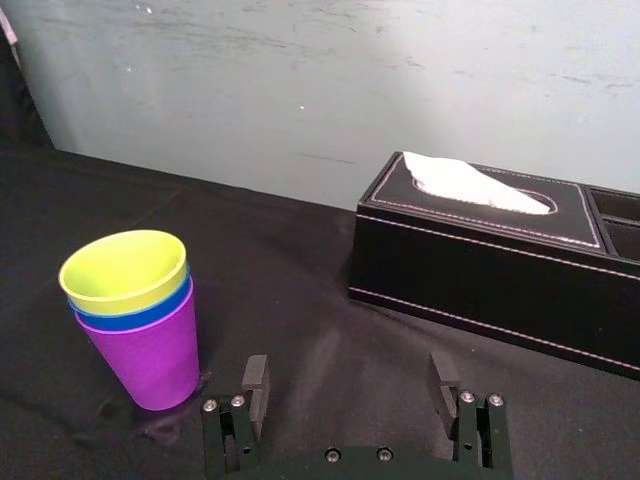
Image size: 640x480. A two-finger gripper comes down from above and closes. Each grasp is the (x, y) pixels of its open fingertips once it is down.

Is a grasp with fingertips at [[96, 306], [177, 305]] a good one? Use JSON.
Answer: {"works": false, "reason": "too_narrow"}

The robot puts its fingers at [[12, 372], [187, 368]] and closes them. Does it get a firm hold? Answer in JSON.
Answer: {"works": false, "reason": "misses"}

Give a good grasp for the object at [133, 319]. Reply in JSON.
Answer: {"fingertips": [[54, 327], [209, 279]]}

